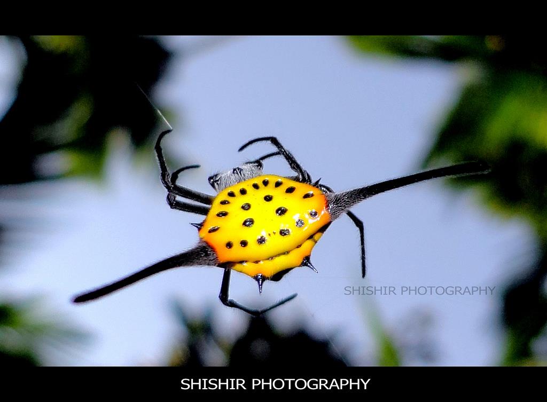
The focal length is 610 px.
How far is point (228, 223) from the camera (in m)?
0.039
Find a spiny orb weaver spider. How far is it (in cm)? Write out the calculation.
Pixel: (264, 220)
Edges: (76, 299), (486, 168)
Size in pixels = √((486 − 76)² + (299 − 168)²) = 430 px
Actual size ≈ 2.8 cm
Depth = focal length × actual size / size in pixels = 610 × 2.8 / 430 = 4.0 cm
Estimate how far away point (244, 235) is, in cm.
3.8
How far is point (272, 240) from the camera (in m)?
0.038
